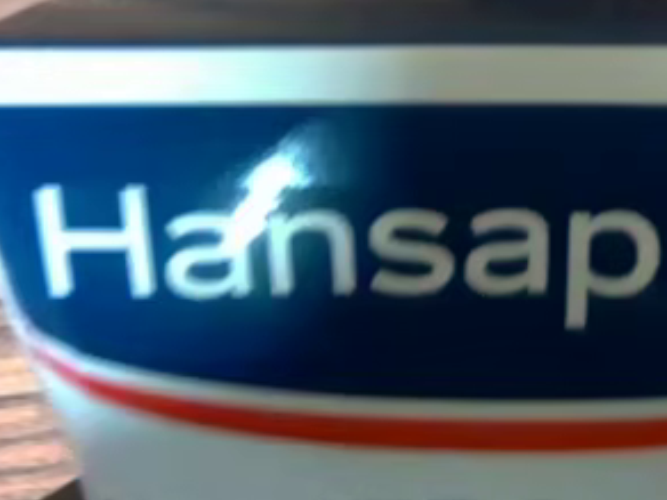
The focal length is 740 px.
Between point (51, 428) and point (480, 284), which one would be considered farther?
point (51, 428)

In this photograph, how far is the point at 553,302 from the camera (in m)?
0.05

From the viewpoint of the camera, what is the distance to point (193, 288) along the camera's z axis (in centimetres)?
5.4

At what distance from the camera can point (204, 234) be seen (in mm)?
52

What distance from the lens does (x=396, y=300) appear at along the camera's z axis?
0.05m

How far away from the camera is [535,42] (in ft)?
0.14

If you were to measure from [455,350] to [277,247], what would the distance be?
0.01m

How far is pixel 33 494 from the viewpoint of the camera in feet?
0.44

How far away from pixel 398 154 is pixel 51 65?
2.2 cm

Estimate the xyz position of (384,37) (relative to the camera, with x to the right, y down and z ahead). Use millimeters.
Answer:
(3, -13, 46)

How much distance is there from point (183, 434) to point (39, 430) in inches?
3.00

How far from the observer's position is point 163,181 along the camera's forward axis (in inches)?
2.00

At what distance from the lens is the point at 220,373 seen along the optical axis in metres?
0.06

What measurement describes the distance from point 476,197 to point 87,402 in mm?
33

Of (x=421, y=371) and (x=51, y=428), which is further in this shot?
(x=51, y=428)

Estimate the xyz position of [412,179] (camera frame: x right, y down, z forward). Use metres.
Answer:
(0.005, -0.004, 0.047)

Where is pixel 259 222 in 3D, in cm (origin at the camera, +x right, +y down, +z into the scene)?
(-0.5, -0.2, 5.0)

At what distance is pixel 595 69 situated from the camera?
4.1 cm

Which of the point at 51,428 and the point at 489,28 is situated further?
the point at 51,428
